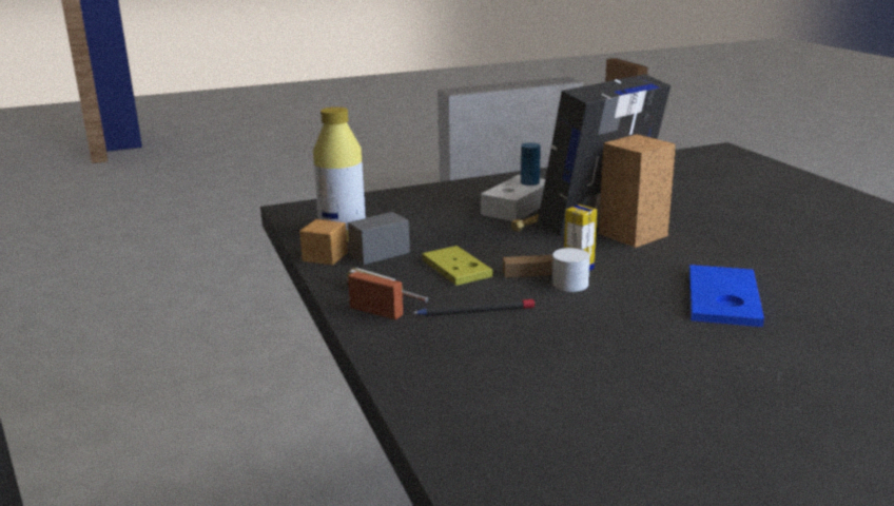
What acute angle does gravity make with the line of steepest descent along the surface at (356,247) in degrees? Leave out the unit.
0
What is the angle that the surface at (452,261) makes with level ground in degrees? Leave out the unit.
1
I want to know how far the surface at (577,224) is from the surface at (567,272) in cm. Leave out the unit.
5.6
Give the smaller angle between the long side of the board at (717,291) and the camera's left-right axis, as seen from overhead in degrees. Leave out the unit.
76
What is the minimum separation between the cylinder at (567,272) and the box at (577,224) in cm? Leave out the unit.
0.6
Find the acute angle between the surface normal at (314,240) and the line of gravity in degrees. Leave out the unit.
90
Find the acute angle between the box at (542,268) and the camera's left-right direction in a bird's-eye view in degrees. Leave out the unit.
5
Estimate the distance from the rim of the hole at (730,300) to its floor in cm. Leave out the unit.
0.7
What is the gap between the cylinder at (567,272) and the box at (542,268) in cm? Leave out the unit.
0.5
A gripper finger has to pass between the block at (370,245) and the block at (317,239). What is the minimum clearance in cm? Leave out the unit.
0.4
